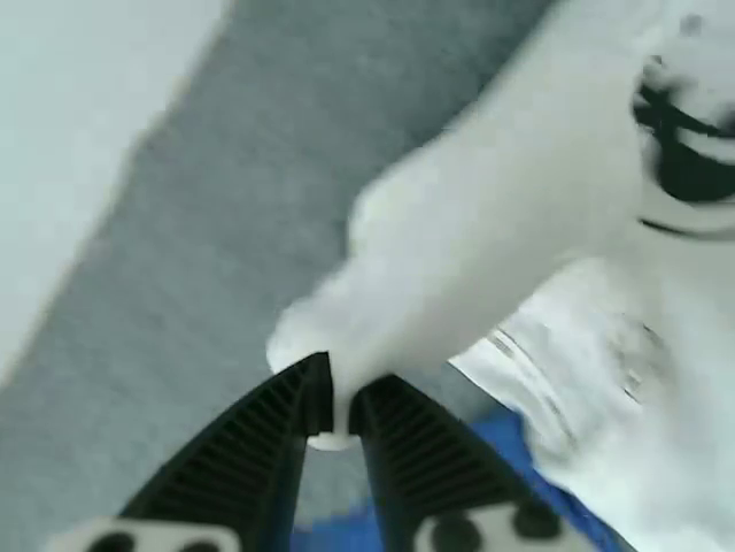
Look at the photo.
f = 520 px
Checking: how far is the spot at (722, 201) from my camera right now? The camera's distance to the spot at (722, 201) comes out to 0.192 meters.
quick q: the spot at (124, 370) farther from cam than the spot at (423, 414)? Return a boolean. true
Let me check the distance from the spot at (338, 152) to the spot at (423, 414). Going straight from the spot at (338, 152) to the spot at (423, 414) covers 0.197 meters.
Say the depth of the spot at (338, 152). The camera sees the spot at (338, 152) at a depth of 0.276 meters.
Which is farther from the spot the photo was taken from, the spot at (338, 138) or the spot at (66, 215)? For the spot at (338, 138) versus the spot at (66, 215), the deeper object is the spot at (66, 215).
